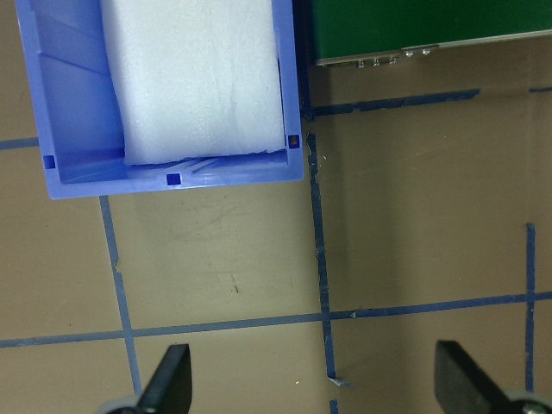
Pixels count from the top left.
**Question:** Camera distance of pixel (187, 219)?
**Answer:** 45.6 cm

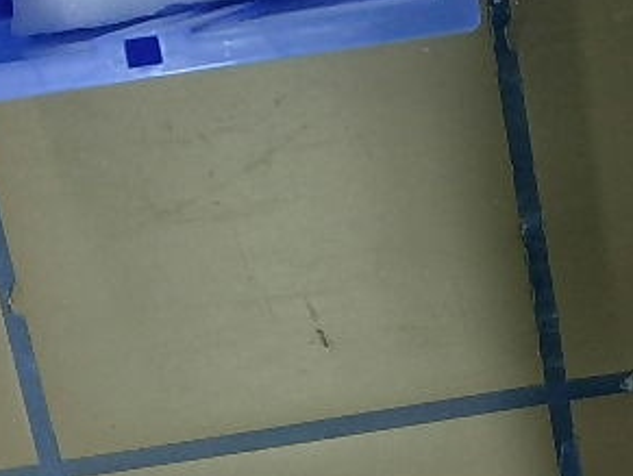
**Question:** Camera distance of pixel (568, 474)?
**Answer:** 47.6 cm

